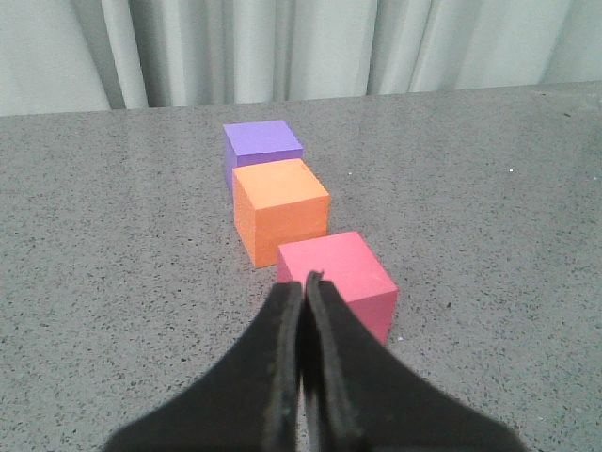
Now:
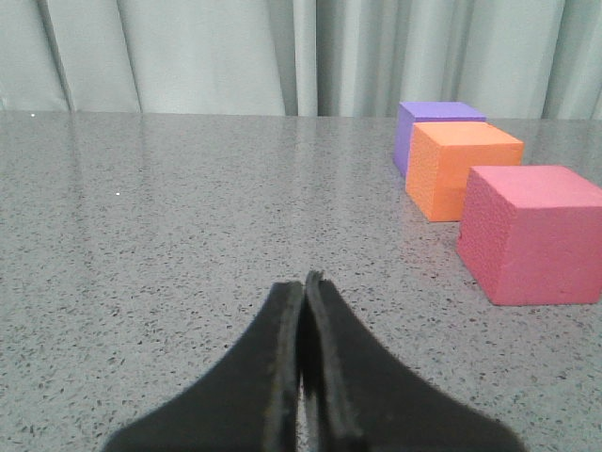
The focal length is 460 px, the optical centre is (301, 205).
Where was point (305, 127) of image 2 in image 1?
[132, 129]
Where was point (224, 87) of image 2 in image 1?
[29, 84]
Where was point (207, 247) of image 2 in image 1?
[24, 353]
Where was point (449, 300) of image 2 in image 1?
hidden
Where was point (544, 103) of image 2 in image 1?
[368, 78]
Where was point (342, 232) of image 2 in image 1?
[171, 300]
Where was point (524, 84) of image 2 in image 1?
[349, 64]
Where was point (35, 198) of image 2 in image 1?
out of view
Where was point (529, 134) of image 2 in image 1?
[353, 121]
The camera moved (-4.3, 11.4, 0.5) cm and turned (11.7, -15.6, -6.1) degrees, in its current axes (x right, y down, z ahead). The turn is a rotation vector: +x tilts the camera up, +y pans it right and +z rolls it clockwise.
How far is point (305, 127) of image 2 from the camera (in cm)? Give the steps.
Same point in image 1: (132, 129)
Lens distortion: small
Without the rotation = (132, 129) rotated by (-11.7, 15.6, 6.1) degrees = (269, 216)
Disparity in y = 216 - 127 = 89 px
Pixels from centre = 216 - 205 = 11 px
Depth = (focal length · move down - pixels from centre · move ahead) / disparity = (460 · 11.4 - 11 · 0.5) / 89 = (5244 - 5.5) / 89 = 5238.5 / 89 = 58.9 cm
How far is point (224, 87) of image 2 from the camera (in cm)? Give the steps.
Same point in image 1: (29, 84)
Lens distortion: small
Without the rotation = (29, 84) rotated by (-11.7, 15.6, 6.1) degrees = (191, 170)
Disparity in y = 170 - 87 = 83 px
Pixels from centre = 170 - 205 = -35 px
Depth = (focal length · move down - pixels from centre · move ahead) / disparity = (460 · 11.4 - (-35) · 0.5) / 83 = (5244 - (-17.5)) / 83 = 5261.5 / 83 = 63.4 cm
